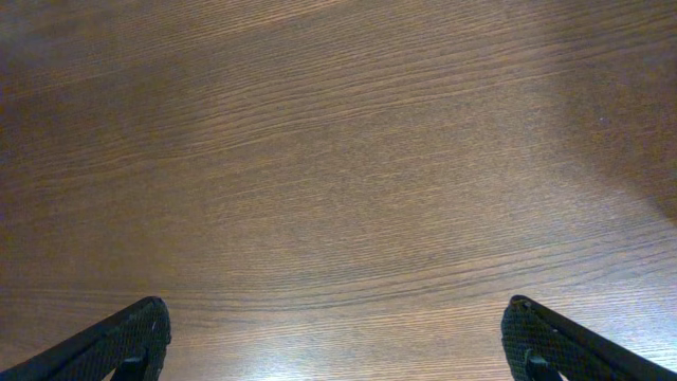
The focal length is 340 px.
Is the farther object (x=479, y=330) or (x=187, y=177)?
(x=187, y=177)

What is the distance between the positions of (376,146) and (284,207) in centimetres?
10.2

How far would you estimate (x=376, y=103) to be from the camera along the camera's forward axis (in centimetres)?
30.2

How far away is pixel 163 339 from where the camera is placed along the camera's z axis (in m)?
0.092

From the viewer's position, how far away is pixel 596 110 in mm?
267

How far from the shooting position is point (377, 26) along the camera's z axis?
301 mm

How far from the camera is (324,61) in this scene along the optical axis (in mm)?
311

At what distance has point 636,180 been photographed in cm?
26.3

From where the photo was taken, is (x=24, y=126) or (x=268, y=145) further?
(x=24, y=126)

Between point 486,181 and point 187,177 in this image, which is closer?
point 486,181

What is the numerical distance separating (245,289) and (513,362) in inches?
11.00

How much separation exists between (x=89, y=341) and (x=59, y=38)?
0.443 metres

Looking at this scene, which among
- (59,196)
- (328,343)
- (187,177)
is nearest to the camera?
(328,343)

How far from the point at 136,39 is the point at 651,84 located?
463 millimetres

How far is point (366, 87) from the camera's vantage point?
30.4 cm

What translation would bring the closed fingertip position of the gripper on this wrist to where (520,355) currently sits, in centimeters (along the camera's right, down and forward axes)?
(4.7, 0.8, -0.9)

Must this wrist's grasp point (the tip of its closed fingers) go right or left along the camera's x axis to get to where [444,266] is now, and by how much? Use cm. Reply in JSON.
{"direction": "right", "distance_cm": 9.1}

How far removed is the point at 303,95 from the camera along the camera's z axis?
12.44 inches

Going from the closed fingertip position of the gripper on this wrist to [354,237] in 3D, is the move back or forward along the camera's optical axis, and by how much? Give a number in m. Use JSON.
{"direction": "forward", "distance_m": 0.212}

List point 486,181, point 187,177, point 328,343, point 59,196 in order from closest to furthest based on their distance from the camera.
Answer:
point 486,181
point 328,343
point 187,177
point 59,196

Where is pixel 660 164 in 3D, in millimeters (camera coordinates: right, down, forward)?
(245, -20, 259)

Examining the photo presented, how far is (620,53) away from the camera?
26.3 cm

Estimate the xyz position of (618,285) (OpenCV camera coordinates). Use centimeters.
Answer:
(21.9, 7.4, 26.6)

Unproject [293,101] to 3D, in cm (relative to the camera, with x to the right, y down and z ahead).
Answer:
(-4.2, -8.3, 31.8)

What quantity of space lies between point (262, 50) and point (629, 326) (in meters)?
0.387

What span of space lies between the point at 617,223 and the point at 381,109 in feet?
0.683

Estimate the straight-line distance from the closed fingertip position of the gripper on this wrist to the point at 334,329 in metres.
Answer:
0.236
